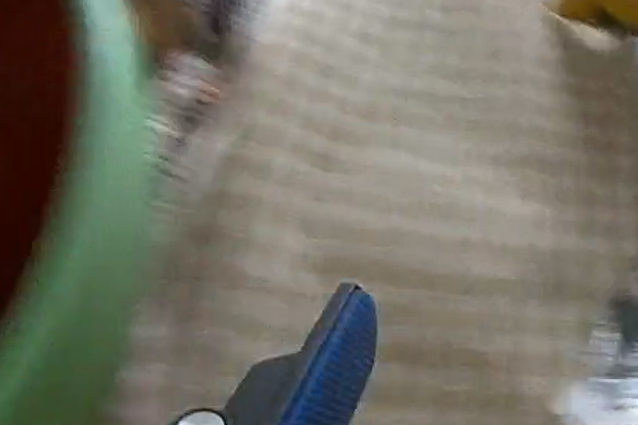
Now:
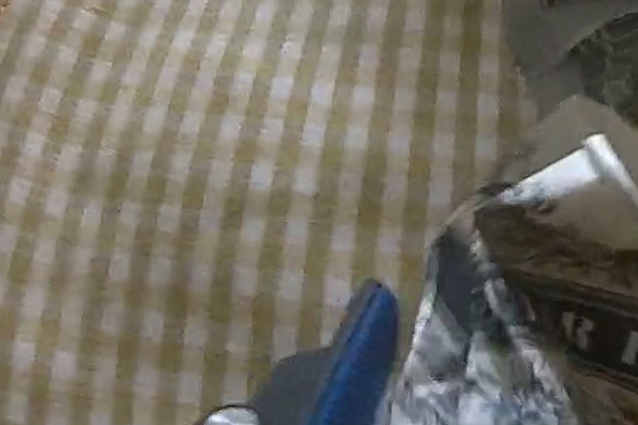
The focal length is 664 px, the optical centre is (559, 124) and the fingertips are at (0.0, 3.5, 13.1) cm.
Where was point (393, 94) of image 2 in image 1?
[558, 208]
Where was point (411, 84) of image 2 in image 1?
[570, 200]
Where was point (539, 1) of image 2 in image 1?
out of view
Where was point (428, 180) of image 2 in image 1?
[592, 270]
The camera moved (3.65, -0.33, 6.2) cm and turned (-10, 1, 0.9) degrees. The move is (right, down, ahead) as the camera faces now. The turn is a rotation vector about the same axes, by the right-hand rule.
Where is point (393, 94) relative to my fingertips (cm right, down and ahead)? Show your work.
In image 1: (558, 208)
Lens distortion: small
With the camera's turn undone = (558, 208) rotated by (10, -1, -0.9) degrees = (547, 92)
Disparity in x = 547 - 393 = 154 px
Pixels from centre = 547 - 559 = -12 px
Depth = (focal length * move right - pixels from centre * move ahead) / disparity = (664 * 3.65 - (-12) * 6.2) / 154 = (2423.6 - (-74.4)) / 154 = 2498 / 154 = 16.2 cm
Right of the camera = (x - centre x) * depth / focal length = (393 - 559) * 16.2 / 664 = -4.0 cm
Down from the camera = (y - centre y) * depth / focal length = (94 - 124) * 16.2 / 664 = -0.7 cm
From the fingertips = (right, down, depth) - fingertips = (-4.0, -0.7, 16.2) - (0.0, 3.5, 13.1) = (-4.0, -4.2, 3.1) cm
Is that point where the fingertips would close? no
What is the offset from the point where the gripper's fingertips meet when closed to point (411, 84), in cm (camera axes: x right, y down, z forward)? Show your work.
In image 1: (570, 200)
Lens distortion: small
With the camera's turn undone = (570, 200) rotated by (10, -1, -0.9) degrees = (559, 84)
Disparity in x = 559 - 411 = 148 px
Pixels from centre = 559 - 559 = 0 px
Depth = (focal length * move right - pixels from centre * move ahead) / disparity = (664 * 3.65 - 0 * 6.2) / 148 = (2423.6 - 0) / 148 = 2423.6 / 148 = 16.4 cm
Right of the camera = (x - centre x) * depth / focal length = (411 - 559) * 16.4 / 664 = -3.7 cm
Down from the camera = (y - centre y) * depth / focal length = (84 - 124) * 16.4 / 664 = -1.0 cm
From the fingertips = (right, down, depth) - fingertips = (-3.7, -1.0, 16.4) - (0.0, 3.5, 13.1) = (-3.7, -4.5, 3.3) cm
Is that point where the fingertips would close? no
